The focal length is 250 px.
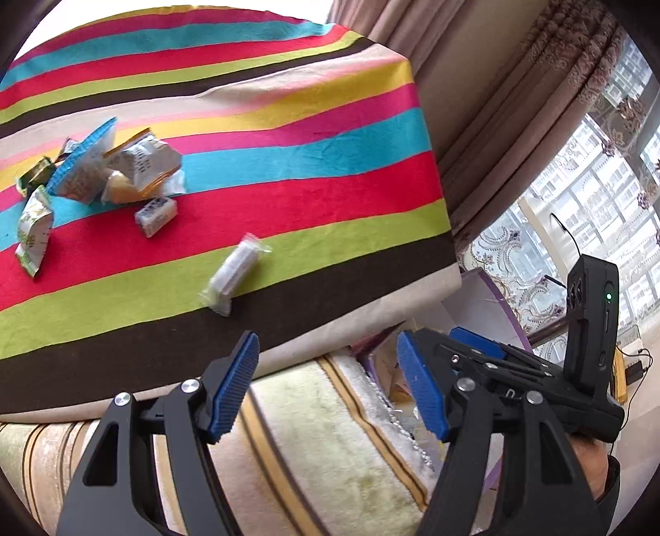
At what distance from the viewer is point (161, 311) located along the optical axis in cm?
14.6

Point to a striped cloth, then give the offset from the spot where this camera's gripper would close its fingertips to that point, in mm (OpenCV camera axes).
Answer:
(309,198), offset (-20, -112, 127)

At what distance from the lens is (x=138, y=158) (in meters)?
0.14

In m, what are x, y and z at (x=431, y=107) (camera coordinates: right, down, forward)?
(0.285, -0.456, 0.557)

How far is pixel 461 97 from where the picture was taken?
1.837 ft

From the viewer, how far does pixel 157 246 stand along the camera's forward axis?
0.17m

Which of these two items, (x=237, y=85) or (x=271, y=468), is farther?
(x=237, y=85)

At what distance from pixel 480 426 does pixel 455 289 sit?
261 mm

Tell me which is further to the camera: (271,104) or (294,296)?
(271,104)

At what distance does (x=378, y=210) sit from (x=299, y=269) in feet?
0.46

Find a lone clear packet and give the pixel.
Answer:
(232,273)

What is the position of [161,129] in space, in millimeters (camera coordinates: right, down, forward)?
(-210, -179, 231)

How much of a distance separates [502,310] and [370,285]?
1.034 feet

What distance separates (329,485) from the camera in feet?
0.31

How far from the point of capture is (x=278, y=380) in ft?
0.51

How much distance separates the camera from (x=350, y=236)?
251 mm

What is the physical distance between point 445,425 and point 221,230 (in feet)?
0.67

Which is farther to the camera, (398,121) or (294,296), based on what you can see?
(398,121)

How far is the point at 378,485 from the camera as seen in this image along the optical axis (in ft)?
0.33
